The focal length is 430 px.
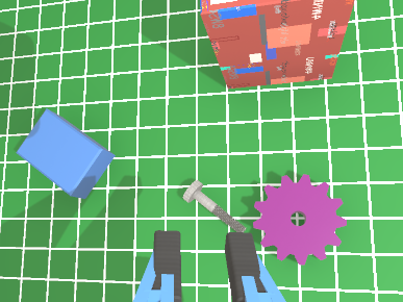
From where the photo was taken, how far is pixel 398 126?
0.256 metres

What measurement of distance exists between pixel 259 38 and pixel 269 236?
10.6cm

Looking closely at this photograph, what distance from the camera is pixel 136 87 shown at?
11.46 inches

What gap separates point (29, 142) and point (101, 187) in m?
0.055

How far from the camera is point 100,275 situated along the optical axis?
0.270m

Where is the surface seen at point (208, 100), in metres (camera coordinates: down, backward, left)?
(-0.033, -0.280, -0.004)

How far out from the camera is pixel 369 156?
0.837 feet

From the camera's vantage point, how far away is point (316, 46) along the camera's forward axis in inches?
8.74

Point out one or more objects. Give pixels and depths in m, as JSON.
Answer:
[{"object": "box", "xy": [276, 24], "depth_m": 0.198}, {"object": "bolt", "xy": [211, 205], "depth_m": 0.256}, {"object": "block", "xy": [65, 154], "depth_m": 0.265}, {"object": "gear", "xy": [314, 213], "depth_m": 0.237}]

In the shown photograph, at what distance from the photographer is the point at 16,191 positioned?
0.960 feet

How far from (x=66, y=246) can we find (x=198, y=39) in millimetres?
163

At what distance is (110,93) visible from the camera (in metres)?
0.294

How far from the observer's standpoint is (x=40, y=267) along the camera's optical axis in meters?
0.278

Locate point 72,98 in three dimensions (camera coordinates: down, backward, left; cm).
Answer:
(-3.7, -29.9, 9.1)
